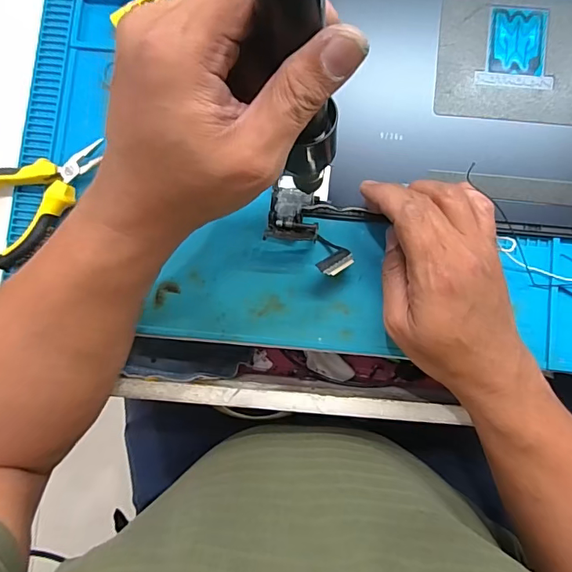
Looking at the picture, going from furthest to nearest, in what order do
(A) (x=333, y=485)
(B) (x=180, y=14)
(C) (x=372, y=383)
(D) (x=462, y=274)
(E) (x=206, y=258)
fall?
(C) (x=372, y=383) > (E) (x=206, y=258) > (A) (x=333, y=485) > (D) (x=462, y=274) > (B) (x=180, y=14)

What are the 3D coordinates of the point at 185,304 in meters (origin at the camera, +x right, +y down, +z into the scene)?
(-0.076, 0.013, 0.370)

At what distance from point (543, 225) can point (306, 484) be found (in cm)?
26.0

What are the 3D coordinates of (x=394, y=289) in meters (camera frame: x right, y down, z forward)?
(0.075, 0.001, 0.304)

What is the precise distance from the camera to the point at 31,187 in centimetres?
38.1

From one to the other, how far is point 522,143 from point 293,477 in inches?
11.94

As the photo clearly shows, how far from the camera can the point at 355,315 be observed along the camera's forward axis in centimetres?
35.2

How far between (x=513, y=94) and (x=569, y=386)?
364 millimetres

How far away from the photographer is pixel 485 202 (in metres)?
0.297

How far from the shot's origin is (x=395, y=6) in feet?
1.127

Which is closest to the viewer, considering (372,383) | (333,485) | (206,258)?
(333,485)

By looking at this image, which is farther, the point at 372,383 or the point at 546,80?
the point at 372,383

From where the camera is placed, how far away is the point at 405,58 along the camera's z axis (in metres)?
0.344

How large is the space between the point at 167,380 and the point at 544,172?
34.7cm

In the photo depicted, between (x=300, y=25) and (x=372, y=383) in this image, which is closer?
(x=300, y=25)

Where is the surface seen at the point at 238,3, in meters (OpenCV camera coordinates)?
(-0.017, -0.111, 0.175)

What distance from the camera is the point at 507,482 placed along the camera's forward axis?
1.053 feet

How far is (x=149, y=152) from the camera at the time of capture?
198 mm

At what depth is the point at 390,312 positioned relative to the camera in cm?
30.2

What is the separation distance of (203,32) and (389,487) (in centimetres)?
29.5

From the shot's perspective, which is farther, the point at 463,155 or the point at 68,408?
the point at 463,155

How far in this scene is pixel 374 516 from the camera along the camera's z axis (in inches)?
11.32

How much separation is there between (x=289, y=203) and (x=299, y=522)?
0.723 feet
